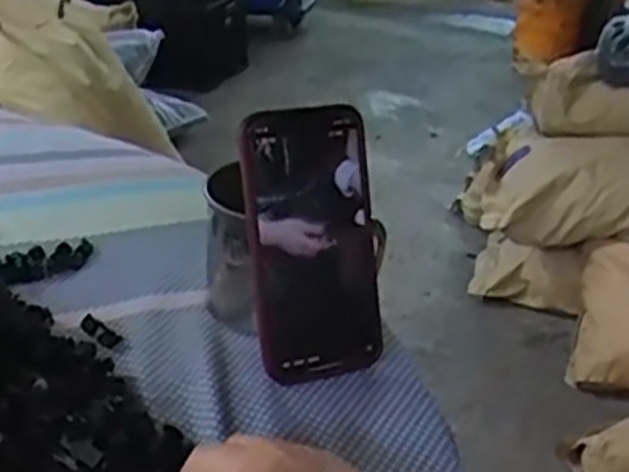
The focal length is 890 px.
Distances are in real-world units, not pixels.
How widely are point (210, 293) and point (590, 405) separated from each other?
4.647 ft

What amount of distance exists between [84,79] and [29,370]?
1.942m

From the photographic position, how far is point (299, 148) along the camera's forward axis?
20.48 inches

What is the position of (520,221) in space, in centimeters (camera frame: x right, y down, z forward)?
(48.0, -3.4, 207.0)

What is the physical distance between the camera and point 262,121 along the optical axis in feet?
1.685

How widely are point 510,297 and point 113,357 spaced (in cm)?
183.2

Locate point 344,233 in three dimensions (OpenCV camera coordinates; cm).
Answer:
(1.8, -0.1, 53.8)

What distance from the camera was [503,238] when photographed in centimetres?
214.5

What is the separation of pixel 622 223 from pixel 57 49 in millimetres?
1457

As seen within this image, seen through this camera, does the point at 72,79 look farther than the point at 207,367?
Yes

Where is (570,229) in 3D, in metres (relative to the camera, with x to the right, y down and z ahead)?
(0.582, -0.016, 2.018)

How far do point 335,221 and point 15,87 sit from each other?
2.009 meters

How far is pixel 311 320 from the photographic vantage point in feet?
1.759

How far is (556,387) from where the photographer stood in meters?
1.866

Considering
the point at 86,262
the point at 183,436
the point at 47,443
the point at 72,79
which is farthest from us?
the point at 72,79

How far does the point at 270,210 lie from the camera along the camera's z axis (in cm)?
51.5

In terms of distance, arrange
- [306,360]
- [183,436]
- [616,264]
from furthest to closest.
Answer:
[616,264] → [306,360] → [183,436]

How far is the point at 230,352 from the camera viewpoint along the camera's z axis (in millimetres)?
553

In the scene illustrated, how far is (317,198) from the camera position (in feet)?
1.735

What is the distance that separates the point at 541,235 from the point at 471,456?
0.564m

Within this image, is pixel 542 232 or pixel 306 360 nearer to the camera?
pixel 306 360

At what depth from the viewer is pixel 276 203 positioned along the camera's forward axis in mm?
515
